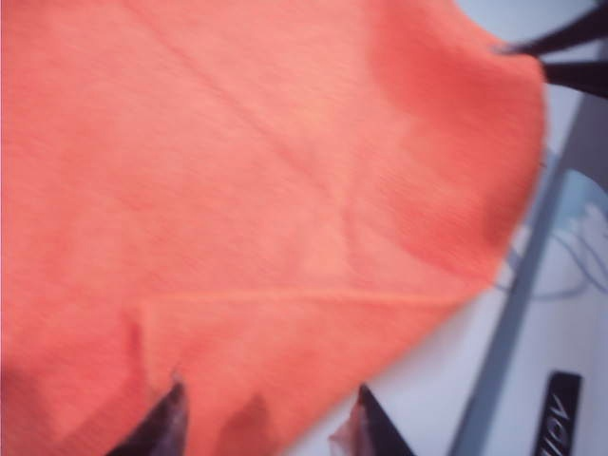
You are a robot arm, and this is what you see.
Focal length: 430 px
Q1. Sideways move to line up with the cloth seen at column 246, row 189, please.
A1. left: 0.02 m

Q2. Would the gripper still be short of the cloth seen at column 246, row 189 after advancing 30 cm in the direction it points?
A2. no

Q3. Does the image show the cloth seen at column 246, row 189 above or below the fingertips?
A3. above

